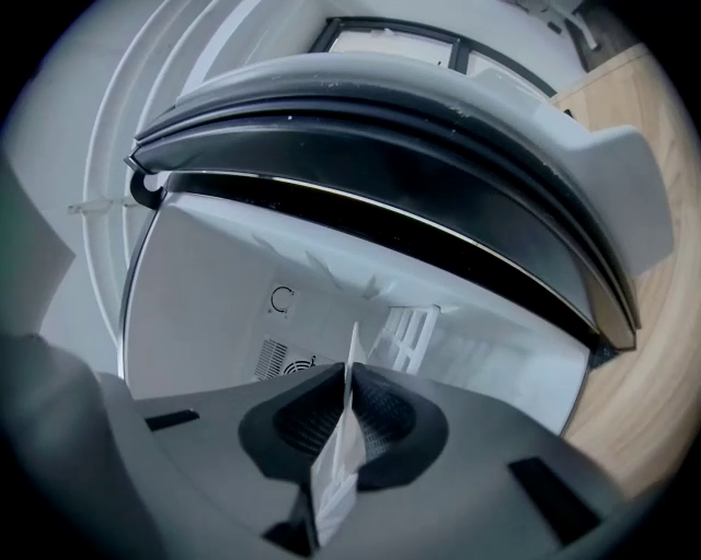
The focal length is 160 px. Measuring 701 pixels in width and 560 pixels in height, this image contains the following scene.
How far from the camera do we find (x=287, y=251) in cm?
10.4

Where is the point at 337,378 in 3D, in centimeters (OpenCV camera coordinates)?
(-0.7, 6.0, 9.5)

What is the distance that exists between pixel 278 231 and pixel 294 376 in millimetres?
80

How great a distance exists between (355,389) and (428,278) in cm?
8.3

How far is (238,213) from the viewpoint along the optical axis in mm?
85

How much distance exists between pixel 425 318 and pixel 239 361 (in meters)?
0.328

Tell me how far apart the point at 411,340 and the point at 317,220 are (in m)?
0.114

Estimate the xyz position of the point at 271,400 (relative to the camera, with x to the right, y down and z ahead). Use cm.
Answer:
(-3.2, 4.9, 5.6)

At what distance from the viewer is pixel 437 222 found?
6.6 cm

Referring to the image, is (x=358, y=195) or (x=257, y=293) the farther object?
(x=257, y=293)

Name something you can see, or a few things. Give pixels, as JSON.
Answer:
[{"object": "white plastic bag", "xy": [341, 459]}]

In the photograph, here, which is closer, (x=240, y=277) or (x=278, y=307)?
(x=240, y=277)

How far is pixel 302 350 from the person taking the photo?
10.60 inches

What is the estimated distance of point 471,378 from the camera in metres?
0.207

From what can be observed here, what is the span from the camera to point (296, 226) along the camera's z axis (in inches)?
3.16

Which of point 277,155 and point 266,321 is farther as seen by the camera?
point 266,321

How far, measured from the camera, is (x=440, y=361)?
0.252 meters

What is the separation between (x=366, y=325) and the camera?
269 millimetres
